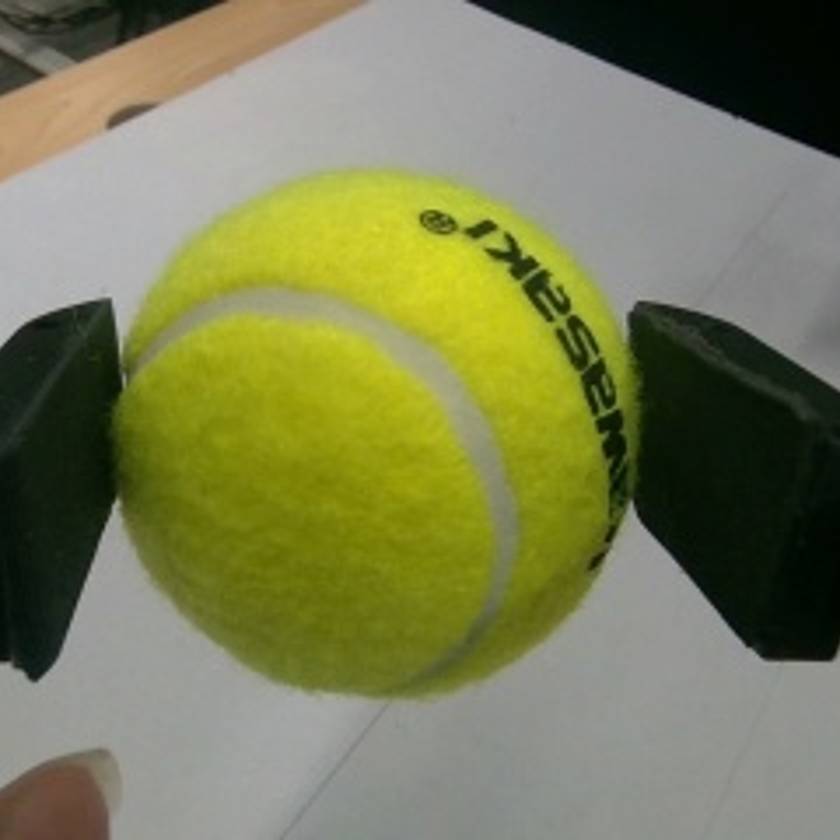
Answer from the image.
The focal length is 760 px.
To grasp the tennis ball, the gripper must open about 2.6 inches.
The distance between the camera and the tennis ball comes out to 3.2 inches.
